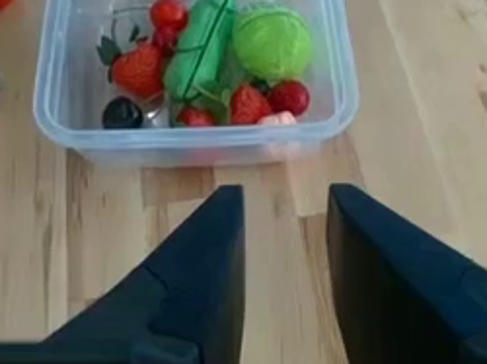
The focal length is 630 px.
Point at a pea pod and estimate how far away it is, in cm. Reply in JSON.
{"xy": [193, 69], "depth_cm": 37.8}
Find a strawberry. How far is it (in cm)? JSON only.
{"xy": [250, 108], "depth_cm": 37.1}
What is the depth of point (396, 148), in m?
0.39
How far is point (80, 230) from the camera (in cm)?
35.9
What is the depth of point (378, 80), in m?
0.42
